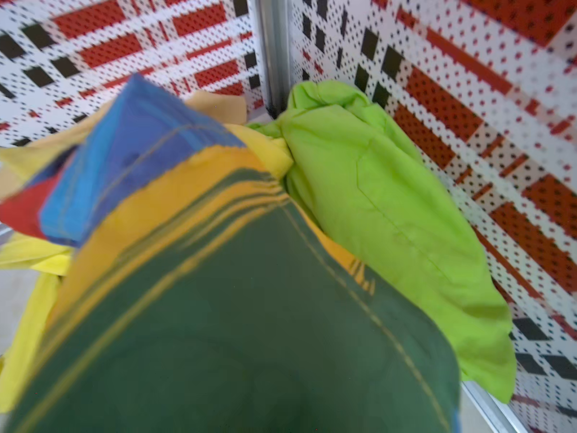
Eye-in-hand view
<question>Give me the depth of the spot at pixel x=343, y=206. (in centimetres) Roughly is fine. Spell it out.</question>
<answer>twenty-two centimetres</answer>
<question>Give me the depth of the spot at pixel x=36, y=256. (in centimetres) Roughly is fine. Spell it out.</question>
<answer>twenty centimetres</answer>
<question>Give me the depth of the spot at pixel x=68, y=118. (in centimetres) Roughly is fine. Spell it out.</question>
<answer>thirty-two centimetres</answer>
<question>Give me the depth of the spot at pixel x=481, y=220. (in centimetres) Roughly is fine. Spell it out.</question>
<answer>twenty-one centimetres</answer>
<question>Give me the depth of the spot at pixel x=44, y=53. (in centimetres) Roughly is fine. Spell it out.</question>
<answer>twenty-six centimetres</answer>
